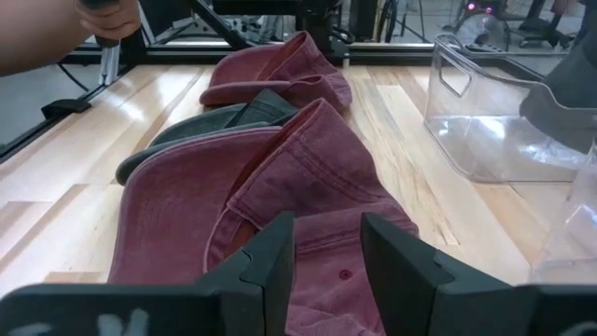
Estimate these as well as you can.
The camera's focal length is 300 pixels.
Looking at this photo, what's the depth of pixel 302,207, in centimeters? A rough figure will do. 22
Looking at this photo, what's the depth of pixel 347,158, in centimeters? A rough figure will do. 22
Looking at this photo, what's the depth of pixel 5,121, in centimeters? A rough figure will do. 40
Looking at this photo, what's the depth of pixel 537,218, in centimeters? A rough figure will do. 26
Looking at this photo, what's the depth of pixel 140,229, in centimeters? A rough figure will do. 21
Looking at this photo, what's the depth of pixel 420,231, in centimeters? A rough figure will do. 25
